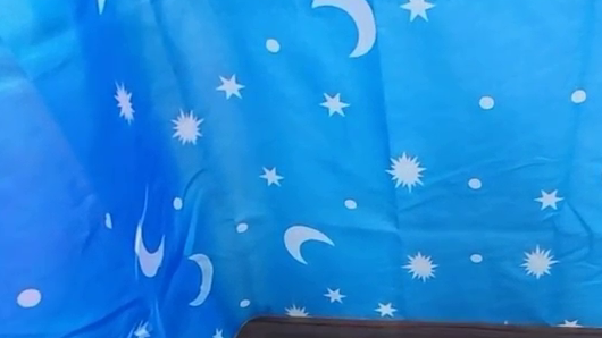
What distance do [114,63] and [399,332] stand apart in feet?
1.617

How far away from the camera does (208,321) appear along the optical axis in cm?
74.3

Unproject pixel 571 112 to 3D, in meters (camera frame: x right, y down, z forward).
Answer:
(0.264, -0.065, 0.520)

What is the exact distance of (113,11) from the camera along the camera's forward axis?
55.3 centimetres

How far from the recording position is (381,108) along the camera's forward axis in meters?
0.588

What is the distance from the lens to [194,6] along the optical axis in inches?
24.01

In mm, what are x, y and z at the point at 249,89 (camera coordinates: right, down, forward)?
(-51, -94, 650)

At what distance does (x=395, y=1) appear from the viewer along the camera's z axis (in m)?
0.528

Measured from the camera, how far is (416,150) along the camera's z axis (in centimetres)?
59.7

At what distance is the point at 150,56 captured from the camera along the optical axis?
1.975ft

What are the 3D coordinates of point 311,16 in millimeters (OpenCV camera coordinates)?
(14, -163, 574)

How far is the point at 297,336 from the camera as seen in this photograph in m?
0.788

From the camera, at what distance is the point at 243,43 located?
24.47 inches
